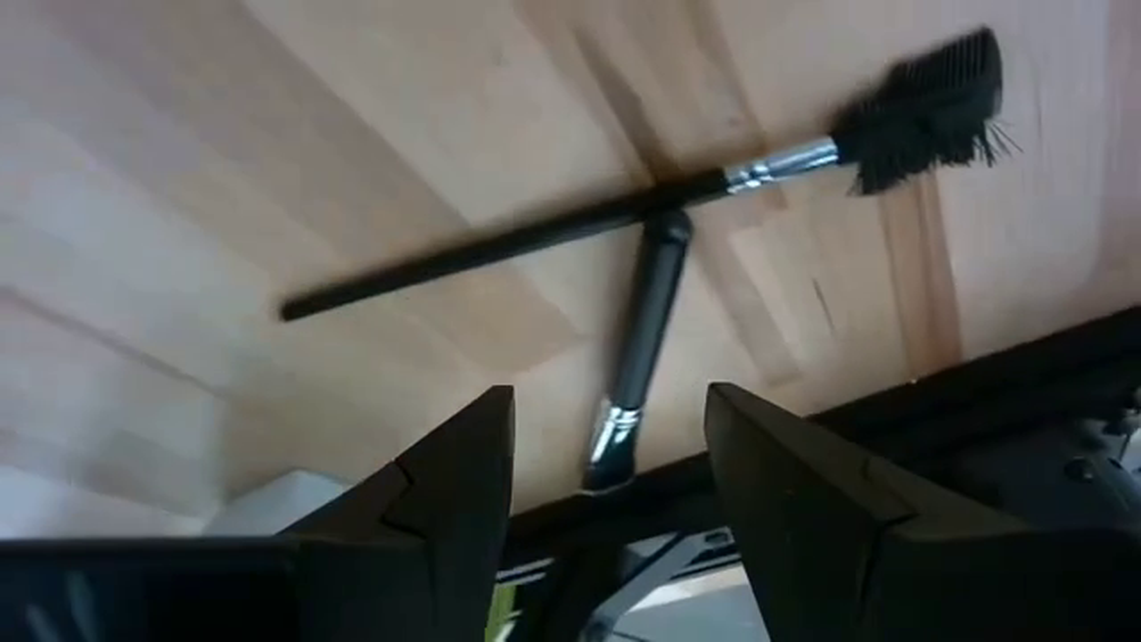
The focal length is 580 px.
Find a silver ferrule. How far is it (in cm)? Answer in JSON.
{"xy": [810, 157], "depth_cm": 11.3}
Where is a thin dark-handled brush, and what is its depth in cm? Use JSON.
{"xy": [913, 127], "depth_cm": 10.6}
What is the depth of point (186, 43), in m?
0.092
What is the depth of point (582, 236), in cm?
12.4
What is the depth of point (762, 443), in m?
0.089
